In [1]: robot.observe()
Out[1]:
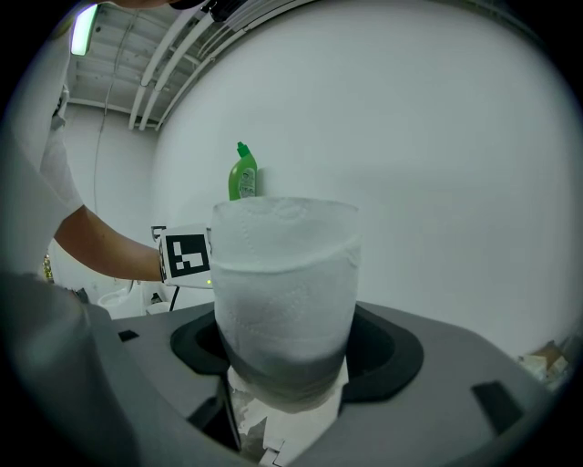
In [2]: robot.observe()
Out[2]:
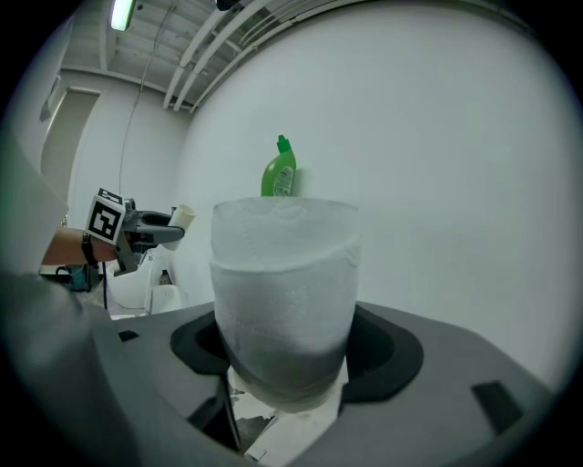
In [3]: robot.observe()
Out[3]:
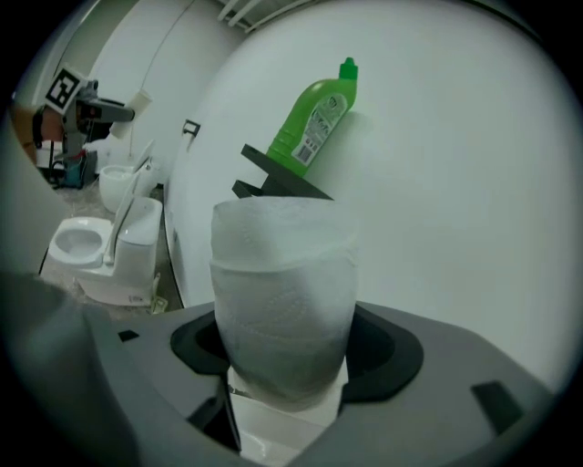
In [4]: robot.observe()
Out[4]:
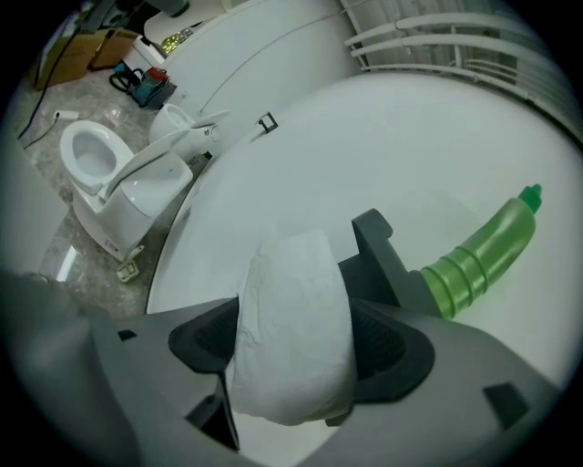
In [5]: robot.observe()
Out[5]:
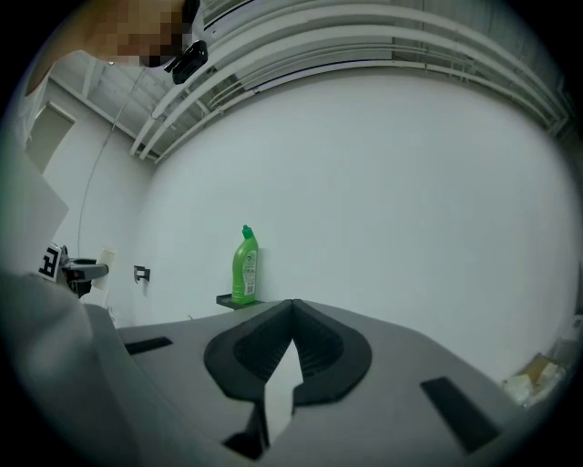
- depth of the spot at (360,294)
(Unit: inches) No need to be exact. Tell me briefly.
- The spot at (360,294) is at a depth of 13 inches.
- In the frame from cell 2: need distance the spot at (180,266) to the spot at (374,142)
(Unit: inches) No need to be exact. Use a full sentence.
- Measured point to point, the spot at (180,266) and the spot at (374,142) are 61 inches apart.
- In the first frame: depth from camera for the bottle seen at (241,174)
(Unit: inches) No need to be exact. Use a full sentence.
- Looking through the camera, the bottle seen at (241,174) is about 13 inches away.
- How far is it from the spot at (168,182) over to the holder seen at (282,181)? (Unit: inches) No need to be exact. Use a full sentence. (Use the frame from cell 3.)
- The real-world distance between the spot at (168,182) and the holder seen at (282,181) is approximately 73 inches.
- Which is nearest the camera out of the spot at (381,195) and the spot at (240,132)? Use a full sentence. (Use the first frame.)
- The spot at (381,195) and the spot at (240,132) differ in depth, and the closer of them is the spot at (381,195).
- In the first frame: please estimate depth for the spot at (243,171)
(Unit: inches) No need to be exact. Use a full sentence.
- The camera's distance to the spot at (243,171) comes out to 13 inches.
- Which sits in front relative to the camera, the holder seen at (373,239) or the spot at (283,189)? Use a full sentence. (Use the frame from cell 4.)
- Of the holder seen at (373,239) and the spot at (283,189), the one in front from the camera's view is the holder seen at (373,239).
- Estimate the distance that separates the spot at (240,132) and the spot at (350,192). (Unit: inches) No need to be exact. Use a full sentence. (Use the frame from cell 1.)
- Going straight from the spot at (240,132) to the spot at (350,192) covers 18 inches.
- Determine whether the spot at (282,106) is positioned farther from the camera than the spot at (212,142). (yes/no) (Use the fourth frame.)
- Yes.
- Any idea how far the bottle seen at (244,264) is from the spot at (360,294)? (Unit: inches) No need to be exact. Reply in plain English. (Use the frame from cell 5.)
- Straight-line distance, the bottle seen at (244,264) to the spot at (360,294): 13 inches.
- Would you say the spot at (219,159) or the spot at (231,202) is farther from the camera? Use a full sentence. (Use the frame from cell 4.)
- Between the spot at (219,159) and the spot at (231,202), the one lying at greater depth is the spot at (219,159).
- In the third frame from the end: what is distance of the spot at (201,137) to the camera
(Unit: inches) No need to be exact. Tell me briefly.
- The scene depth at the spot at (201,137) is 26 inches.
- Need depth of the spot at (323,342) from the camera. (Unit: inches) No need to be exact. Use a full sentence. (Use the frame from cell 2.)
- From the lens, the spot at (323,342) is about 3 inches away.
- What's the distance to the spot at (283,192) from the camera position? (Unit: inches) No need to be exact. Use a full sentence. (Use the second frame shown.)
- From the lens, the spot at (283,192) is about 13 inches away.
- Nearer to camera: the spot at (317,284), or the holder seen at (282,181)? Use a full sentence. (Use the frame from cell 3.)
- Of the holder seen at (282,181) and the spot at (317,284), the one nearer the lens is the spot at (317,284).
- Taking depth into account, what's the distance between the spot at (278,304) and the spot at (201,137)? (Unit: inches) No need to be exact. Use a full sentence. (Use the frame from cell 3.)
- From the spot at (278,304) to the spot at (201,137) it is 41 inches.
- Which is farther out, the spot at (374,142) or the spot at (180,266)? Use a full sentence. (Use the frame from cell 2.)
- Of the spot at (374,142) and the spot at (180,266), the one with the larger depth is the spot at (180,266).
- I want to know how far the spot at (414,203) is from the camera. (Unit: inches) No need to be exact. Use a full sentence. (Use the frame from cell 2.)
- Relative to the camera, the spot at (414,203) sits at a depth of 8 inches.
